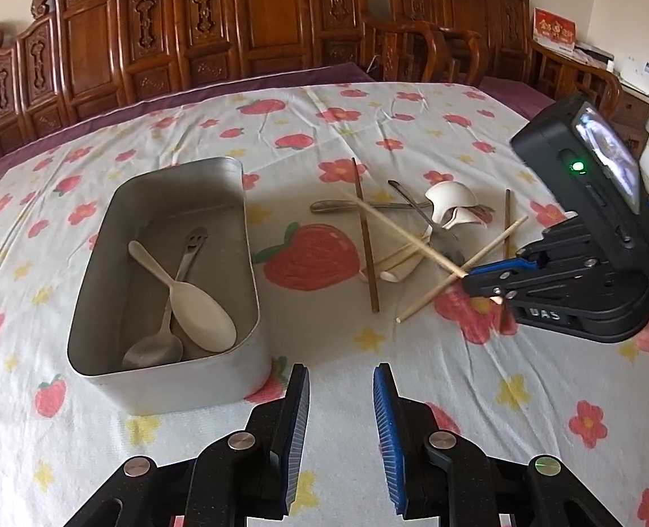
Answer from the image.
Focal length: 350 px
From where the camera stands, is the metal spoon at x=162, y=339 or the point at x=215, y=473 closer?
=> the point at x=215, y=473
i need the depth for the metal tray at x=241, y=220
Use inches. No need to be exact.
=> 12 inches
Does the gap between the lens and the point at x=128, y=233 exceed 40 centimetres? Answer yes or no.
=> no
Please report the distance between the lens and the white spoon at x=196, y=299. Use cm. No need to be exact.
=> 23 centimetres
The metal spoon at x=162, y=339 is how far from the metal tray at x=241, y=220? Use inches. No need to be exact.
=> 5 inches
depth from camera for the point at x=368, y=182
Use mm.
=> 363 millimetres
